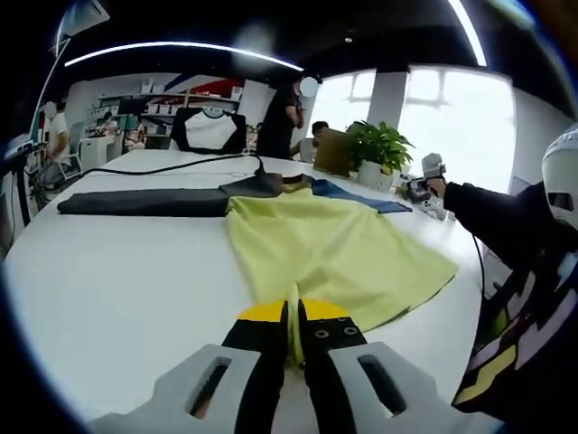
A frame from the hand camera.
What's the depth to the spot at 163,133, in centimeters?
Its depth is about 356.9 centimeters.

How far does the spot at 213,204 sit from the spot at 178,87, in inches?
About 212.0 inches, straight-line.

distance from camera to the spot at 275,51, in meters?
Approximately 2.774 meters.

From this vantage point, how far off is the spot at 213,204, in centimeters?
Maybe 24.6 centimeters.

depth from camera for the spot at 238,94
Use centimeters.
The spot at 238,94 sits about 409.2 centimeters away.

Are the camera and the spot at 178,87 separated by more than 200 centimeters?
yep

